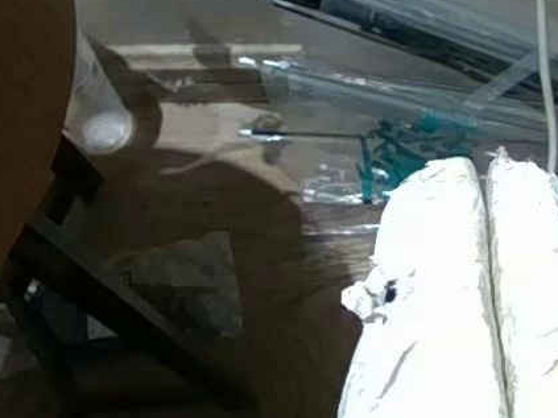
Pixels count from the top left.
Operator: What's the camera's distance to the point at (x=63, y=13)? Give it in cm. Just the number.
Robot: 38.2
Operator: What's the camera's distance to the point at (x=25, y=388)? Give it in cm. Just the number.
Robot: 80.2
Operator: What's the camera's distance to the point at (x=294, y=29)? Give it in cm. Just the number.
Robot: 75.3
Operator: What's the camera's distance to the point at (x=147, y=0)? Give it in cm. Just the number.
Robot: 79.9
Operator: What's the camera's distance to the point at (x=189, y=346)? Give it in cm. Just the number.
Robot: 59.2
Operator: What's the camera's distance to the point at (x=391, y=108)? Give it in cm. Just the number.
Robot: 71.7
